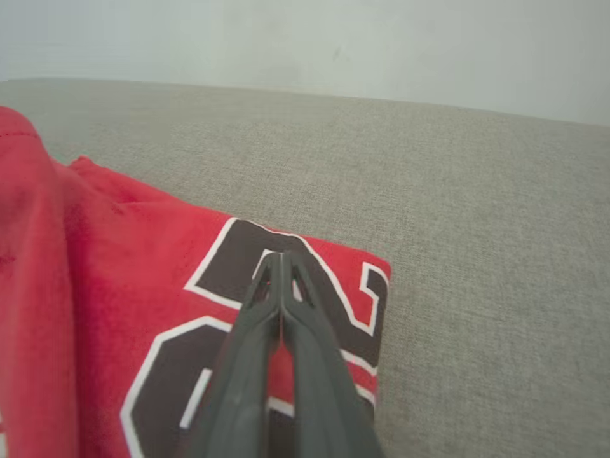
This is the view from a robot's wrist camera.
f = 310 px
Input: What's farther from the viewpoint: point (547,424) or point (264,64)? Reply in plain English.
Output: It would be point (264,64).
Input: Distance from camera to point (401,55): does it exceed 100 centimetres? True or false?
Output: False
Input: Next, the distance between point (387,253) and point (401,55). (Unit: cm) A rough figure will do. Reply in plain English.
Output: Best guess: 39 centimetres.
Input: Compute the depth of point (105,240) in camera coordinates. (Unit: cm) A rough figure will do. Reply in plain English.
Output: The depth is 12 centimetres.
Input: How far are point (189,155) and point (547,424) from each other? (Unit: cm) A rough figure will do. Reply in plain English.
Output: About 25 centimetres.
